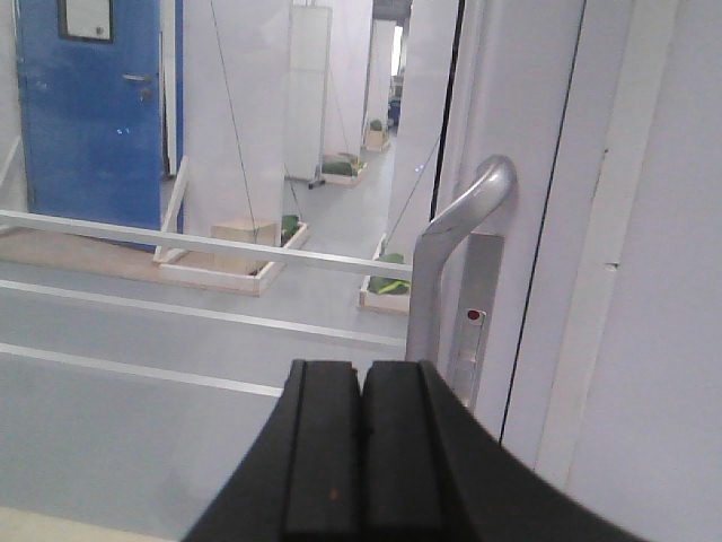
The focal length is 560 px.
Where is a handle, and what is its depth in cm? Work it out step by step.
Pixel: (459, 219)
Edges: (406, 347), (490, 157)
Size in the image = √((490 - 406)² + (347 - 157)²) = 208 px
Real size ≈ 15.3 cm
Depth = focal length · real size / size in the image = 560 · 15.3 / 208 = 41.2 cm
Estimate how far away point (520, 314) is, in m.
0.449
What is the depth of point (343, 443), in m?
0.089
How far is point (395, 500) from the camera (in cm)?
7.8
